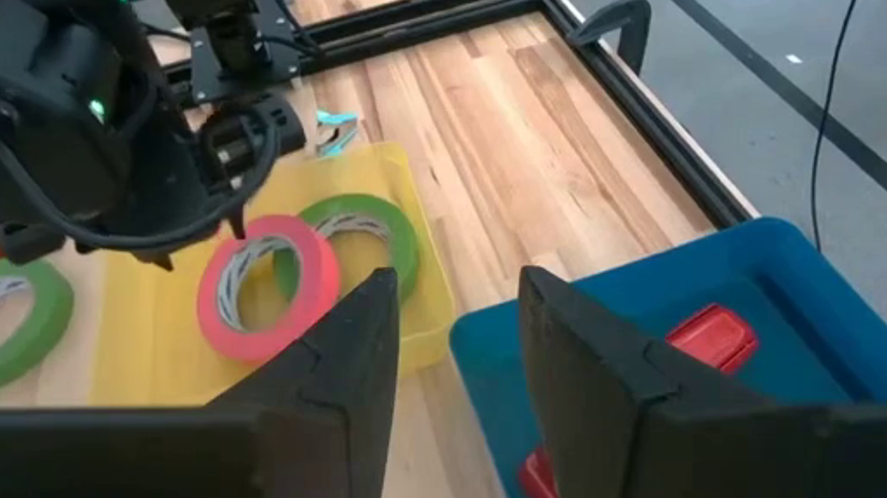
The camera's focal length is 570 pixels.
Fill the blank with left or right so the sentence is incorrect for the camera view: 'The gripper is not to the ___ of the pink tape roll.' right
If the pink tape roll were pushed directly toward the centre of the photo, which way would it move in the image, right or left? right
